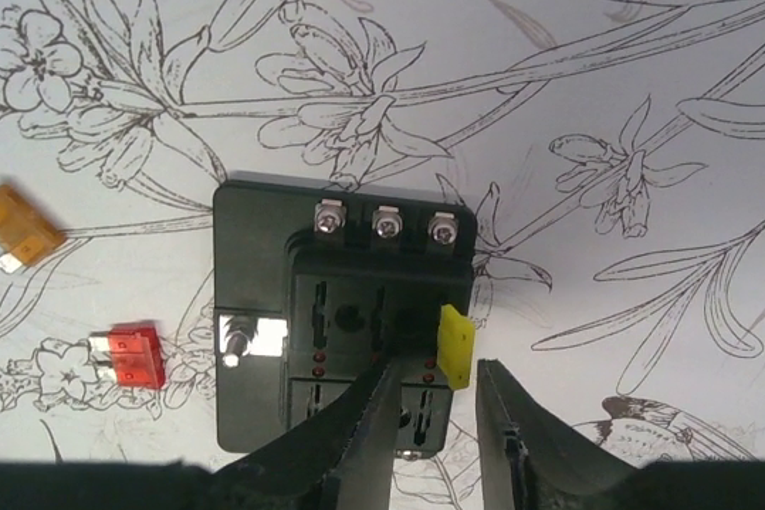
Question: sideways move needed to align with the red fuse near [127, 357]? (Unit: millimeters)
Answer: 87 millimeters left

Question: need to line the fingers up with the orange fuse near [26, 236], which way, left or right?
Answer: left

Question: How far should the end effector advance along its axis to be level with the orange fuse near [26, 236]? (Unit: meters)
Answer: about 0.023 meters

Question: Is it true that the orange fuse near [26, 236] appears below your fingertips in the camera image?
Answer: no

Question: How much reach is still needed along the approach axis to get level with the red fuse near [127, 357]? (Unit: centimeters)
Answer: about 0.9 centimeters

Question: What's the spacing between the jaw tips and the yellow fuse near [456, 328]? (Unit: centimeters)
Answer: about 1.6 centimeters

